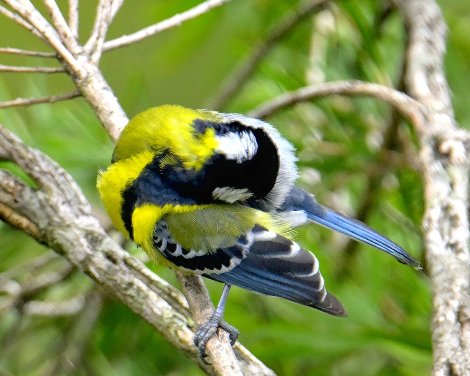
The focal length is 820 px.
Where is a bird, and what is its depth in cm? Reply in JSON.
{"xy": [224, 206], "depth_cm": 26.7}
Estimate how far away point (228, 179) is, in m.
0.251
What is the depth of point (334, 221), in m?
0.288
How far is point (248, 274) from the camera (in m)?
0.265
